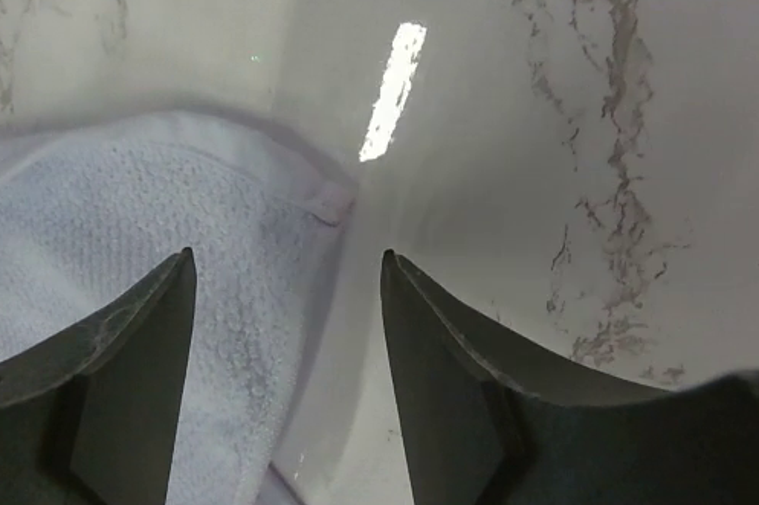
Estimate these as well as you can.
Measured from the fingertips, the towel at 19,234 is 0.13 m away.
